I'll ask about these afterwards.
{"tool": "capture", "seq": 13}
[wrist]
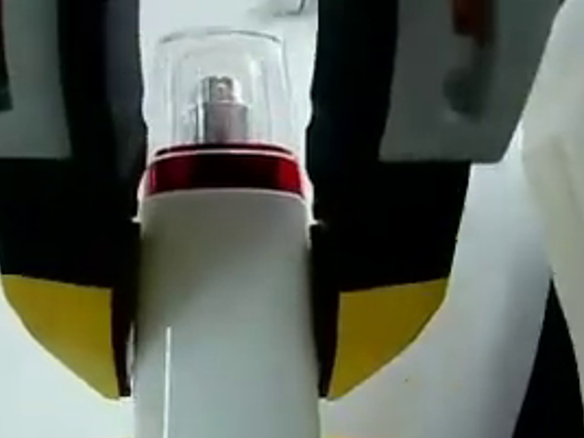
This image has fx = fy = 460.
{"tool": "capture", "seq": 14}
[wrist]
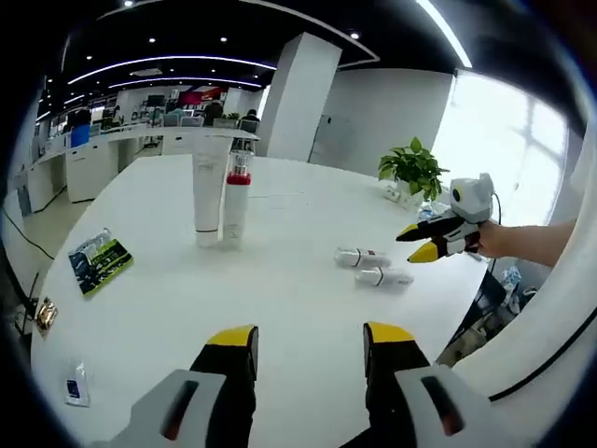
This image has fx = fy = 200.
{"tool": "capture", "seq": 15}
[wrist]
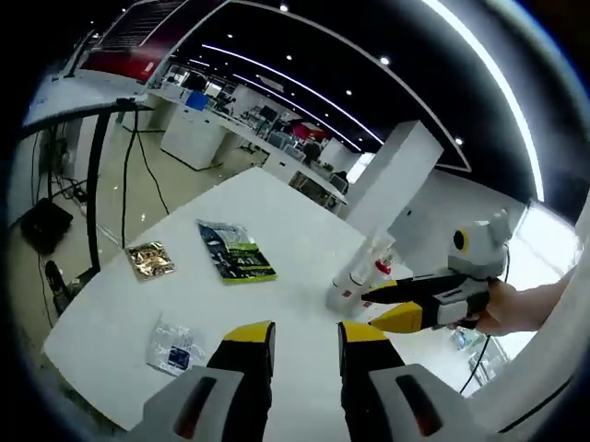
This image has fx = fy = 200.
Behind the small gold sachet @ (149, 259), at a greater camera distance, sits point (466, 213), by 2047 mm.
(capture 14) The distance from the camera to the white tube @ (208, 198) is 273 mm.
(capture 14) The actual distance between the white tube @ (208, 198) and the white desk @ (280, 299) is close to 186 mm.
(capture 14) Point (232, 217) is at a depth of 302 mm.
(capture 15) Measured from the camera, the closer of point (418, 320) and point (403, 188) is point (418, 320).
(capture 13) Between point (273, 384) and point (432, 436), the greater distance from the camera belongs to point (432, 436).
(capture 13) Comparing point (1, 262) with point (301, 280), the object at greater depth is point (301, 280).
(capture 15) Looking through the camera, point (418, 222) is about 3122 mm away.
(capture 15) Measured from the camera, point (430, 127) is 2364 mm away.
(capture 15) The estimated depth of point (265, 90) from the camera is 4551 mm.
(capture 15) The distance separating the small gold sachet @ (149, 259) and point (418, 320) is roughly 327 mm.
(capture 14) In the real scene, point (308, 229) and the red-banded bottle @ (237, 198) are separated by 211 mm, point to point.
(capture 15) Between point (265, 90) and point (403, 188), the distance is 4808 mm.
